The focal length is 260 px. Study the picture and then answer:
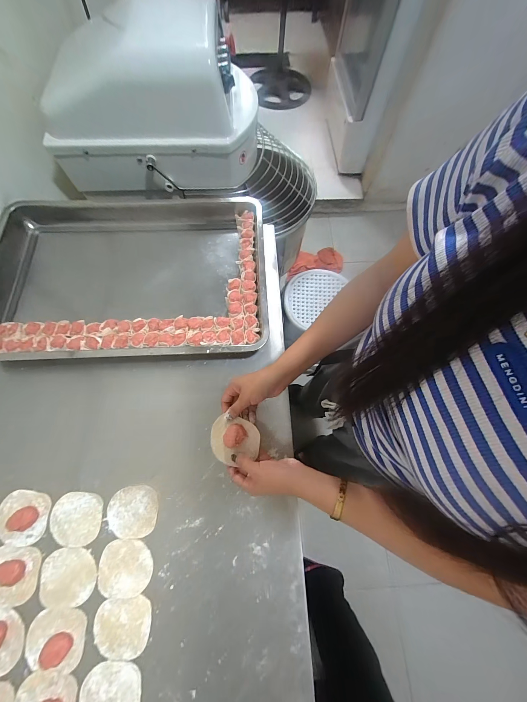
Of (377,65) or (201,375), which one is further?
(377,65)

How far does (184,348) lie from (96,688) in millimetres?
512

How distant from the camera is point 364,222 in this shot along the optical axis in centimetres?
167.2

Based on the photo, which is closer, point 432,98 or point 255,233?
point 255,233

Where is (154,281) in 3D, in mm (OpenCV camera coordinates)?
(-257, -163, 616)

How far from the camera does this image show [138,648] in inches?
15.38

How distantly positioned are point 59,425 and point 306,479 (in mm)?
472

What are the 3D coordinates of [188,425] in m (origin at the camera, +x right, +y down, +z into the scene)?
(-0.143, 0.142, 0.499)

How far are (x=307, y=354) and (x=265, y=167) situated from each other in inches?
26.96

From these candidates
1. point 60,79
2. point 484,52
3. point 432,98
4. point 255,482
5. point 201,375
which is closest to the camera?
point 255,482

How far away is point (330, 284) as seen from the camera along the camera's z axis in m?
0.988

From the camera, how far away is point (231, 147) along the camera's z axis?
68.3 cm

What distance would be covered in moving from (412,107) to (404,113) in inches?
1.22

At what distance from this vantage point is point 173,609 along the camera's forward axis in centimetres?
40.5

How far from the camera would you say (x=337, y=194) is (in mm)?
1644

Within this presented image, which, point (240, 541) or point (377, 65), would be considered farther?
point (377, 65)

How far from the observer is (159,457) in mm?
478

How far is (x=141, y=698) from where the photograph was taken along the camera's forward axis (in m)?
0.371

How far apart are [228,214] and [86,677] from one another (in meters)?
0.874

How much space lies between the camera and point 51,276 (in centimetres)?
81.1

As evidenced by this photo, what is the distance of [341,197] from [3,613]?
6.723 feet

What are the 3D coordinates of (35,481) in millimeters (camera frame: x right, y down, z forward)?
(-402, 231, 461)

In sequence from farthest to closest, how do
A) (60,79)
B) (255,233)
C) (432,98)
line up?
(432,98)
(60,79)
(255,233)
